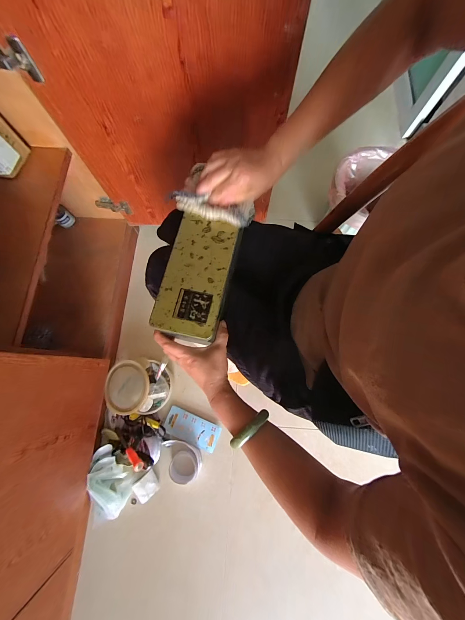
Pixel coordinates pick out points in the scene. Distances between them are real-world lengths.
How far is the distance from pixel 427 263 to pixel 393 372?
0.265 feet

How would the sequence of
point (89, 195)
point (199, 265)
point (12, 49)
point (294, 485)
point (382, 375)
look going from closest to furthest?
point (382, 375)
point (294, 485)
point (199, 265)
point (12, 49)
point (89, 195)

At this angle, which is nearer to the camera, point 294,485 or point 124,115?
point 294,485

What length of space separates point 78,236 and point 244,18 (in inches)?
31.33

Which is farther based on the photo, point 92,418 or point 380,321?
point 92,418

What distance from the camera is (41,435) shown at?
0.55 meters

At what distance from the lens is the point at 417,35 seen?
9.82 inches

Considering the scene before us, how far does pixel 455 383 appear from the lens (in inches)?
5.29

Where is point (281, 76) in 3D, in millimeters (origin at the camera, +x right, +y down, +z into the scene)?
(92, -436, 446)

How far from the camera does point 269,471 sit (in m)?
0.30

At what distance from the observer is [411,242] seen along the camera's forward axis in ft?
0.61

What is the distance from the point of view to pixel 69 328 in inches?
32.04

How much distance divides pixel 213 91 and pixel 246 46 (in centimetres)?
9.2

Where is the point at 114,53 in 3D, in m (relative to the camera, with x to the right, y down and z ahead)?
(-0.204, -0.443, 0.412)

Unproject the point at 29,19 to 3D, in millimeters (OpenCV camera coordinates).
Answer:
(-313, -447, 368)

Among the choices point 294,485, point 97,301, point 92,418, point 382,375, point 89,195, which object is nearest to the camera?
point 382,375

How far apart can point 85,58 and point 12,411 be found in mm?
671

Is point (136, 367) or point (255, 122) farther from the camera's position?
point (136, 367)

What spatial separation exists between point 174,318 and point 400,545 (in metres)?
0.31

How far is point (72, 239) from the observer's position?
2.856 feet

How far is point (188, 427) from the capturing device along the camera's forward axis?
78.4cm

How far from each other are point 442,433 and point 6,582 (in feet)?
2.68

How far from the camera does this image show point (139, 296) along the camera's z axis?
0.92m
